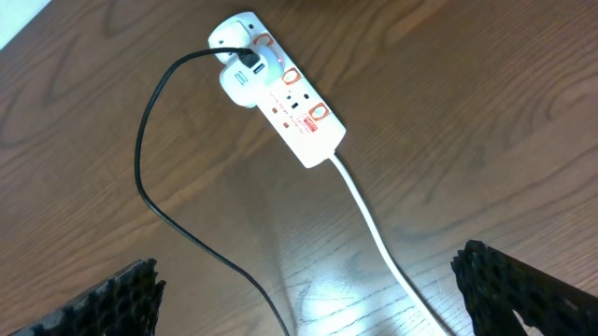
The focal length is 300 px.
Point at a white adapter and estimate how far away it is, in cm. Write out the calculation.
Pixel: (264, 82)
Endpoints: (219, 26), (325, 158)
Apparent span = √((325 - 219)² + (158 - 26)²) = 169 px
Real span ≈ 20.3 cm
Depth = focal length · real span / apparent span = 300 · 20.3 / 169 = 36.0 cm
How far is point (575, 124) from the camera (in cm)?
33.7
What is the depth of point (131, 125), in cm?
41.4
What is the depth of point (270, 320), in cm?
39.8
